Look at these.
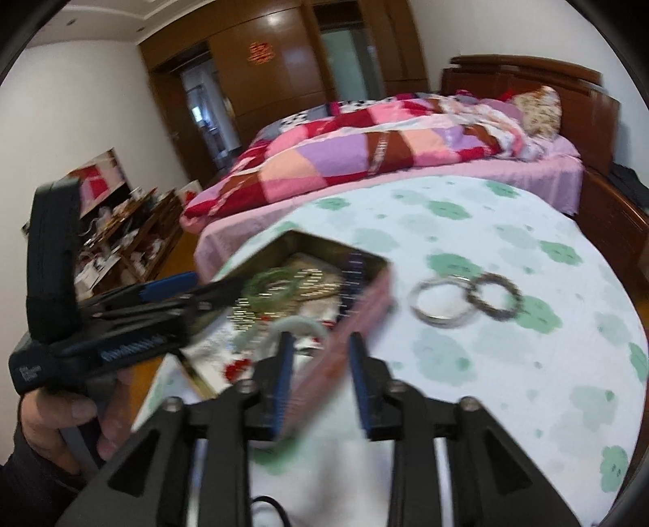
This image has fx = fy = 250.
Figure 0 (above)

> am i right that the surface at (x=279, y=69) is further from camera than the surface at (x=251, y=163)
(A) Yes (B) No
A
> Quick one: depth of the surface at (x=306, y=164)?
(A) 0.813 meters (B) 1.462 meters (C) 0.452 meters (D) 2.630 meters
A
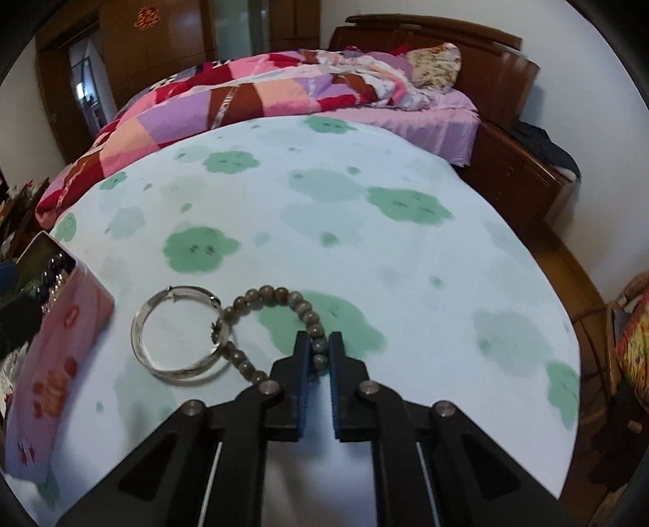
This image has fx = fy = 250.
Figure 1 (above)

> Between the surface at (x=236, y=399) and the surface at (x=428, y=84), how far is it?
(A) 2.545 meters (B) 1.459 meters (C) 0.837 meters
B
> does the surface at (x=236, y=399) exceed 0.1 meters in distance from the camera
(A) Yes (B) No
B
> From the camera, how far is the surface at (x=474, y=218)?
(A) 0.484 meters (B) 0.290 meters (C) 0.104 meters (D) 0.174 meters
D
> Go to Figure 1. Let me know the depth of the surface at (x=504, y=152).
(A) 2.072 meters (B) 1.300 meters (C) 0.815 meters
C
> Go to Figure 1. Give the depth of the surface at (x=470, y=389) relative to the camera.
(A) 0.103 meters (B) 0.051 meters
A
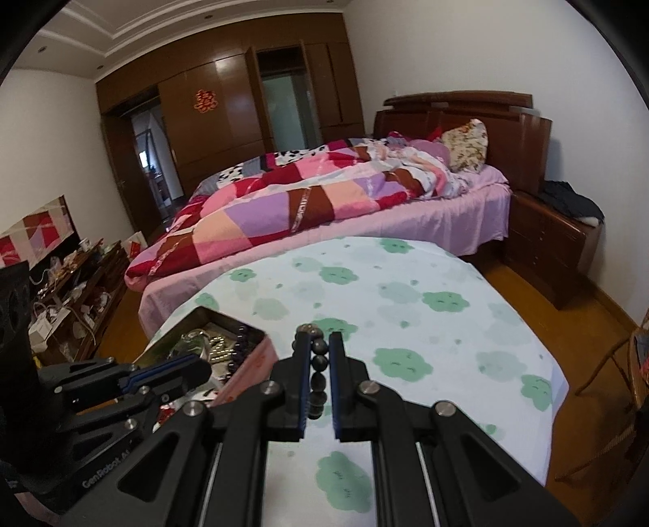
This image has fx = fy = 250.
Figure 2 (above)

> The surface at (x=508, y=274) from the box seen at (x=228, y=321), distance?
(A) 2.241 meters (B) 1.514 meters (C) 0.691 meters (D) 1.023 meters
B
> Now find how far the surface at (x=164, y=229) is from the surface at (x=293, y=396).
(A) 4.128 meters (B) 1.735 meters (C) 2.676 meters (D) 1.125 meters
A
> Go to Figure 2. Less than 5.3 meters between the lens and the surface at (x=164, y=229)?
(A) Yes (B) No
A
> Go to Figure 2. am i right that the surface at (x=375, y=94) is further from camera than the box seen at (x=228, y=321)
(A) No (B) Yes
B
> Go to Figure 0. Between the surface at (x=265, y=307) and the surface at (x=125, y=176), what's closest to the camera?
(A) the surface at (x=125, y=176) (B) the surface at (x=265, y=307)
B
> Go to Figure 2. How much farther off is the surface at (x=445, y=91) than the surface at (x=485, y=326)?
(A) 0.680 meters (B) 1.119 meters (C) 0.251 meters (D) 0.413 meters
B
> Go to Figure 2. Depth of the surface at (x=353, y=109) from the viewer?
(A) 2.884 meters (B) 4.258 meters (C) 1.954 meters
A
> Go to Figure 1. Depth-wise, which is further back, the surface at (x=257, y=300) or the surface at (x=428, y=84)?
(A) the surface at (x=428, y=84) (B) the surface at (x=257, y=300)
A
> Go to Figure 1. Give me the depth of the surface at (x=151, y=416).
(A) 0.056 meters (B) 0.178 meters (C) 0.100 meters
C
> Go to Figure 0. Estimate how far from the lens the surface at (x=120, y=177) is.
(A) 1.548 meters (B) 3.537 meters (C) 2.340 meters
A
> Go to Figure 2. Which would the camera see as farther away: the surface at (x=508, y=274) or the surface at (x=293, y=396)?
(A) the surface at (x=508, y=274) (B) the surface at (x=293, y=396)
A
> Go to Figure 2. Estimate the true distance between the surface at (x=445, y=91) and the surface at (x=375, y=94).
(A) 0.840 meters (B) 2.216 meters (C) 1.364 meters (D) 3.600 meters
C
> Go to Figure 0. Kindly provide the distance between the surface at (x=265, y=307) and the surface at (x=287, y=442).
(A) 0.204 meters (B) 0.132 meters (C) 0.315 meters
B
